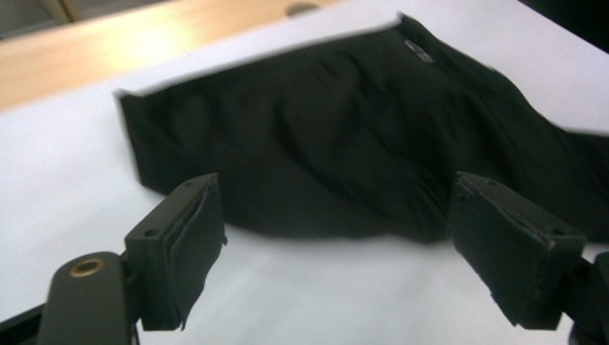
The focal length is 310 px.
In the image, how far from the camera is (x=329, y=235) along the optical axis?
18.9 centimetres

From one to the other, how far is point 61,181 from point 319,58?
0.679ft

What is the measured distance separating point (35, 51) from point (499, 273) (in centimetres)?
34.8

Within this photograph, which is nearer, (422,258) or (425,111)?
(422,258)

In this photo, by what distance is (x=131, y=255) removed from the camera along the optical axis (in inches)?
2.37

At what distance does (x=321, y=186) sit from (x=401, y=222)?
5.6 centimetres

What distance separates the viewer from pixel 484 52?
12.65 inches

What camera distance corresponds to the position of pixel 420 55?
0.947 feet

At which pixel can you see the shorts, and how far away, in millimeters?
(345,160), 214 millimeters

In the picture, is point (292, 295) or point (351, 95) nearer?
point (292, 295)

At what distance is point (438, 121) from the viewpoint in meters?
0.236

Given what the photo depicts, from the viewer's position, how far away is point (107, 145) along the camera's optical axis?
0.196 meters

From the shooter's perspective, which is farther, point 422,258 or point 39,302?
point 422,258

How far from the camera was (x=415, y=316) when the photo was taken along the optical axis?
17.2cm

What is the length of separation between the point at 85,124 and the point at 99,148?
0.023 metres

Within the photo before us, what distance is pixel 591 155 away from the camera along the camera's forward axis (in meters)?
0.245

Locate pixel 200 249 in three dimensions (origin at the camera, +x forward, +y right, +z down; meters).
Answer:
(0.077, -0.026, 0.019)

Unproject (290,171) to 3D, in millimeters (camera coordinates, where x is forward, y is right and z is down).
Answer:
(200, -9, -1)
